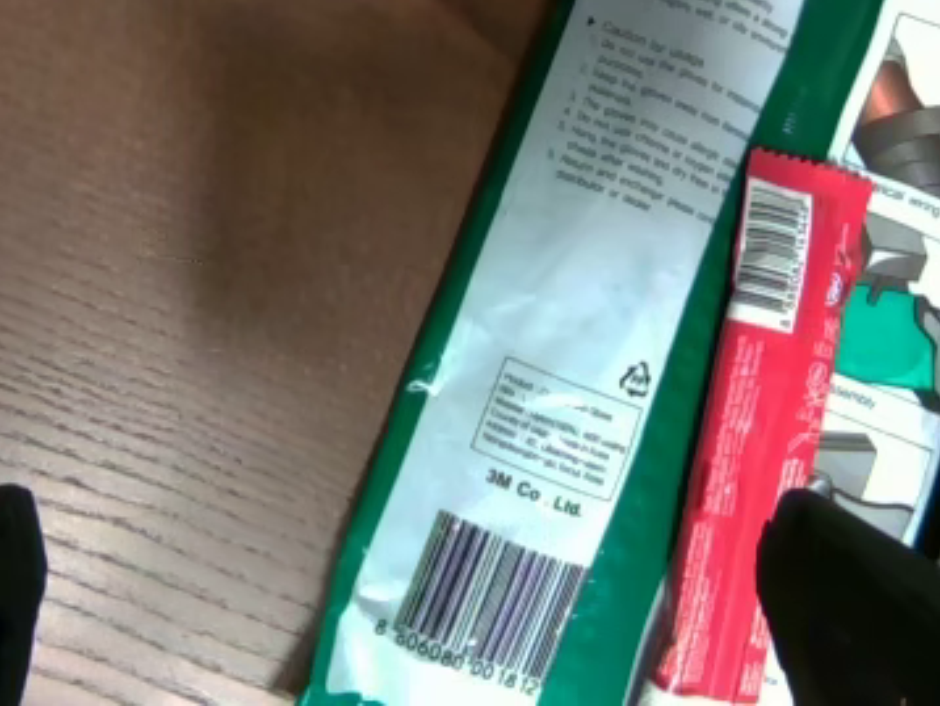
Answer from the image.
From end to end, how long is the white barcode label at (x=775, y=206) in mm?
32 mm.

